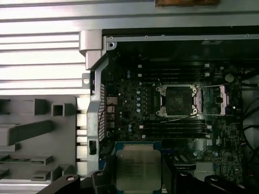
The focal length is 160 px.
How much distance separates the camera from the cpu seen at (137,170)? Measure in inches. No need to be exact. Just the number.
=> 6
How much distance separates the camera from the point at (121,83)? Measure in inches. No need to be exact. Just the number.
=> 15
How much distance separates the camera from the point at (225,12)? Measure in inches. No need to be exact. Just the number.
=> 15
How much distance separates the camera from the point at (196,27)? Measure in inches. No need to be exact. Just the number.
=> 9
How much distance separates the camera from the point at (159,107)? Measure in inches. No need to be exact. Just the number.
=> 14
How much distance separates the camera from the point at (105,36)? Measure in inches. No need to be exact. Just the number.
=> 9
